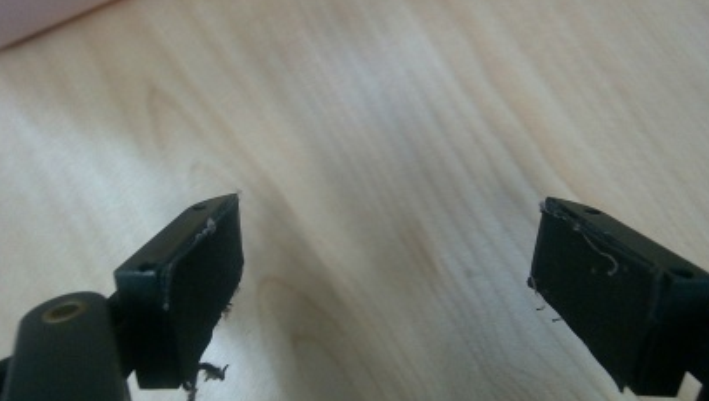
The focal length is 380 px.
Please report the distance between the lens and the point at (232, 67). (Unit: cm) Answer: around 13 cm
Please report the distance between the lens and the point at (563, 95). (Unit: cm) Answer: around 15 cm
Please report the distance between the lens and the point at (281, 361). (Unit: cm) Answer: around 12 cm
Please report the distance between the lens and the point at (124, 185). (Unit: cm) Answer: around 12 cm
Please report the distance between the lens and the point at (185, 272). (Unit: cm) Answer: around 7 cm
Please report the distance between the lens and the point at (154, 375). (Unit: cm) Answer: around 7 cm
